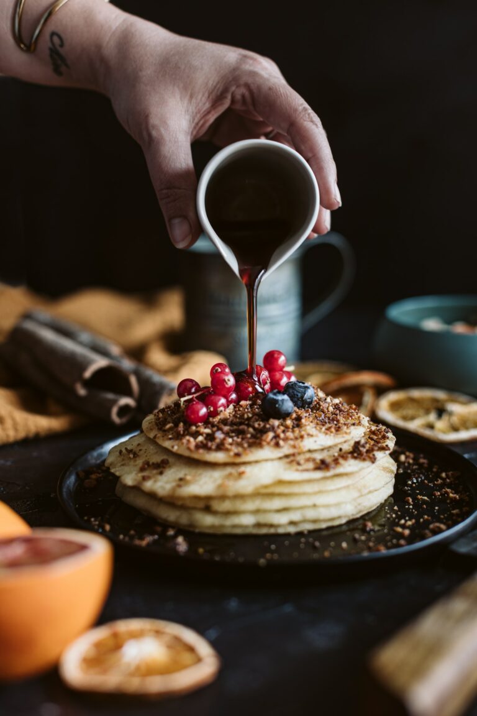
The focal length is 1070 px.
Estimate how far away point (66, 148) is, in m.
0.99
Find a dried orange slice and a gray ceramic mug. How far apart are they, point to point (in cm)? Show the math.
Dried orange slice: pixel (140, 659), depth ≈ 40.1 cm
Gray ceramic mug: pixel (274, 301), depth ≈ 76.4 cm
Difference across the image ≈ 16.5 cm
Depth difference = 76.4 − 40.1 = 36.3 cm
Straight-line distance = √(difference across the image² + depth difference²) = √(16.5² + 36.3²) = 39.9 cm
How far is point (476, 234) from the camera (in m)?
0.98
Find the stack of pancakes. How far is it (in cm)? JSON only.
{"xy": [256, 469], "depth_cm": 48.6}
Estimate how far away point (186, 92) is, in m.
0.58
